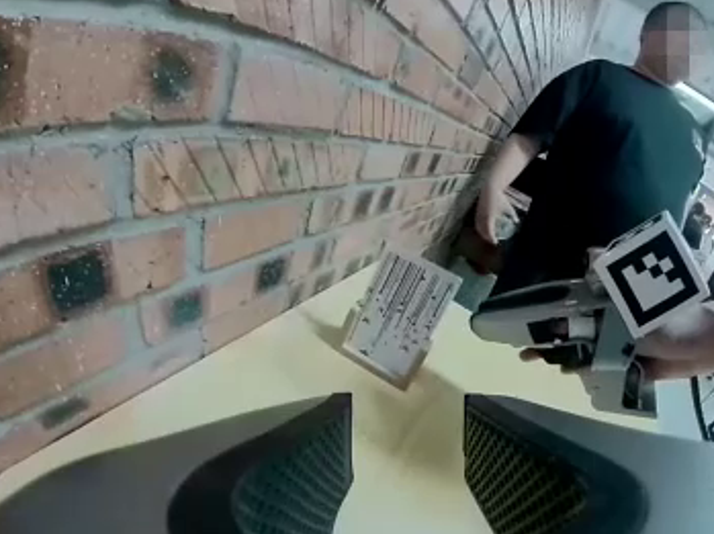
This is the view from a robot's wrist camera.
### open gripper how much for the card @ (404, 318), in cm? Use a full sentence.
The card @ (404, 318) is roughly 9.2 centimeters across.

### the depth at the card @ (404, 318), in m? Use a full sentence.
Seen from the camera, the card @ (404, 318) lies at a depth of 0.340 meters.

